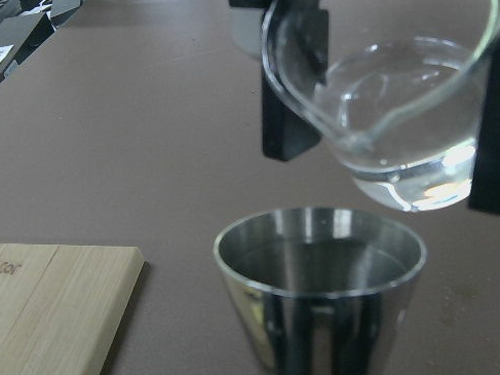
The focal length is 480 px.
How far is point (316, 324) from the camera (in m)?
0.098
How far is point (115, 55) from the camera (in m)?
0.634
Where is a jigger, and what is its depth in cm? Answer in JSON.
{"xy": [319, 278], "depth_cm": 13.7}
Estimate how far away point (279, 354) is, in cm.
10.5
